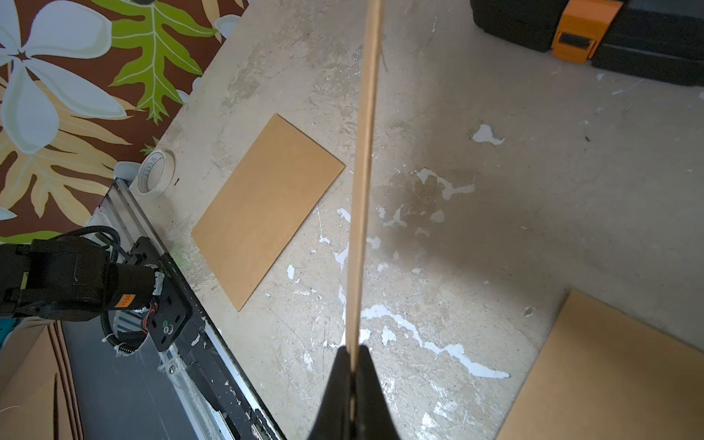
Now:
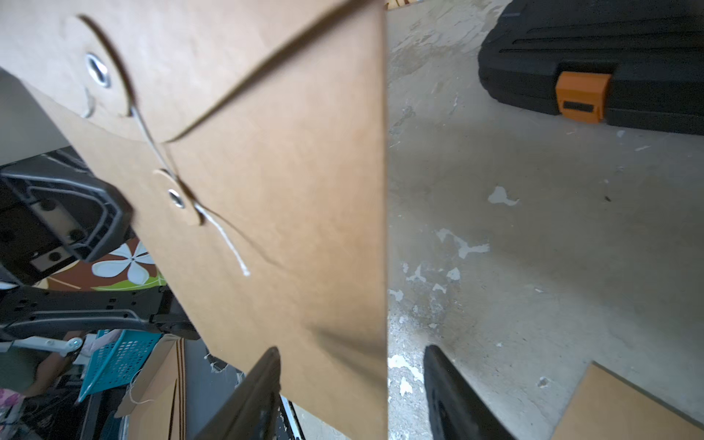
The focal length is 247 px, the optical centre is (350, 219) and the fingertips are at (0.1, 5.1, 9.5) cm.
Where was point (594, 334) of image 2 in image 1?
[573, 264]
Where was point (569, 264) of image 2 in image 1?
[552, 202]
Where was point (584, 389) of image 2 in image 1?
[565, 312]
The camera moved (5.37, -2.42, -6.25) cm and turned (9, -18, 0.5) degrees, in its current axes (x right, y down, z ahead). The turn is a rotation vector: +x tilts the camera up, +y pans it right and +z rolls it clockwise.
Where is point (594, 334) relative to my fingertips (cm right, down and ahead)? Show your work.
Match in image 1: (573, 264)
Lens distortion: small
Without the rotation = (573, 264) rotated by (-9, 18, -0.5) degrees = (804, 337)
Disparity in x = 804 - 594 = 210 px
Pixels from centre = 804 - 350 = 454 px
Depth = (focal length * move right - pixels from centre * move ahead) / disparity = (247 * 5.37 - 454 * (-6.25)) / 210 = (1326.39 - (-2837.5)) / 210 = 4163.89 / 210 = 19.8 cm
Right of the camera ~ 19.6 cm
Down from the camera ~ 8.7 cm
Offset = (right, down, depth) - fingertips = (19.6, 8.7, 19.8) - (0.1, 5.1, 9.5) = (19.5, 3.6, 10.3) cm
Would closing now pinch that exact spot? no
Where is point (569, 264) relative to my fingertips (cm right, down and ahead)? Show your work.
Match in image 1: (552, 202)
Lens distortion: small
Without the rotation = (552, 202) rotated by (-9, 18, -0.5) degrees = (734, 239)
Disparity in x = 734 - 569 = 165 px
Pixels from centre = 734 - 350 = 384 px
Depth = (focal length * move right - pixels from centre * move ahead) / disparity = (247 * 5.37 - 384 * (-6.25)) / 165 = (1326.39 - (-2400)) / 165 = 3726.39 / 165 = 22.6 cm
Right of the camera ~ 20.1 cm
Down from the camera ~ 3.9 cm
Offset = (right, down, depth) - fingertips = (20.1, 3.9, 22.6) - (0.1, 5.1, 9.5) = (20.0, -1.2, 13.1) cm
Would closing now pinch that exact spot? no
